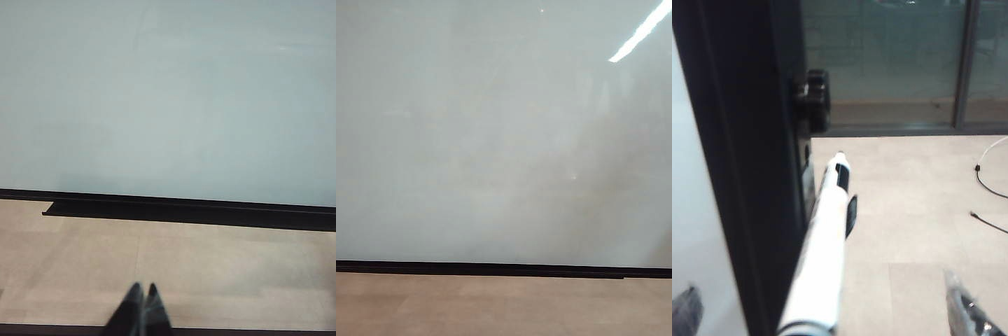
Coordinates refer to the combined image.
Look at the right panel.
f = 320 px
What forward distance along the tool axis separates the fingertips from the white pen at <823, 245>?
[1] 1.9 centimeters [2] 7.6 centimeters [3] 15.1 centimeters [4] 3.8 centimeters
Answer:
[1] 1.9 centimeters
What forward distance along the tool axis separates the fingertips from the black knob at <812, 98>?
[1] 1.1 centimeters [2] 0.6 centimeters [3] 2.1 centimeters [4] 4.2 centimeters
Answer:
[4] 4.2 centimeters
